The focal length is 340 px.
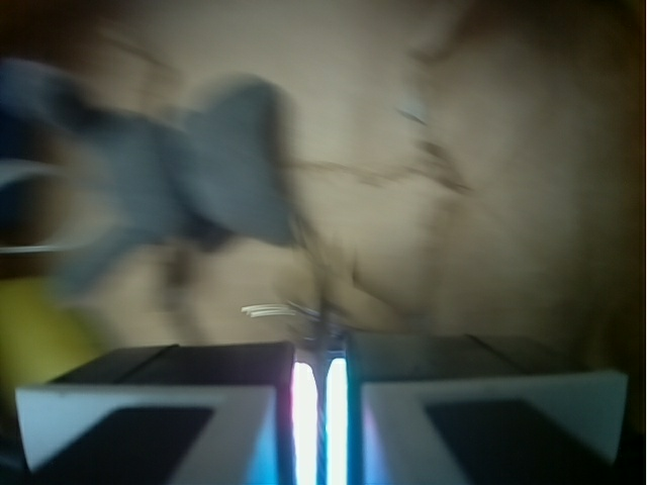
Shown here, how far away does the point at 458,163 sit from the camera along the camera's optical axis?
125 millimetres

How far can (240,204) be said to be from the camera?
0.360 feet

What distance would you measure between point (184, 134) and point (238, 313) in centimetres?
7.5

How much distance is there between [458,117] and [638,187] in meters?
0.070

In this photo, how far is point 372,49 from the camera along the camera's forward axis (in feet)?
0.404

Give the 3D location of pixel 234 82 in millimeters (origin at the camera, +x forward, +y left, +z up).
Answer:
(130, 29, 65)

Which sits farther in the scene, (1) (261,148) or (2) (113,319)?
(2) (113,319)

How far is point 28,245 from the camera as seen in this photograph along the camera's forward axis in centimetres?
14.3

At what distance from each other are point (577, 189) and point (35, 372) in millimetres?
211

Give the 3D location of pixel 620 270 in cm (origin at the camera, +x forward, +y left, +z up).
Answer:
(11.7, -12.0, -0.9)

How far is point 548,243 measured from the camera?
123 millimetres

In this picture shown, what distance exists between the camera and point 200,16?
0.127 metres

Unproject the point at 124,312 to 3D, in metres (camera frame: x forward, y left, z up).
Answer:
(0.144, 0.081, -0.029)

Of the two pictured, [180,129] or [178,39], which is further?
[178,39]

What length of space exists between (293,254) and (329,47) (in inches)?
3.21

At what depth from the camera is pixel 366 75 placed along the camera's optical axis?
12.5 centimetres

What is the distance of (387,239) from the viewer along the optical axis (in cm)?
13.2

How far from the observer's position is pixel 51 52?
0.129 meters

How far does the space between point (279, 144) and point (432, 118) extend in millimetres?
59

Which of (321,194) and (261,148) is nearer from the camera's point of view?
(261,148)

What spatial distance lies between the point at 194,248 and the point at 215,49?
81mm
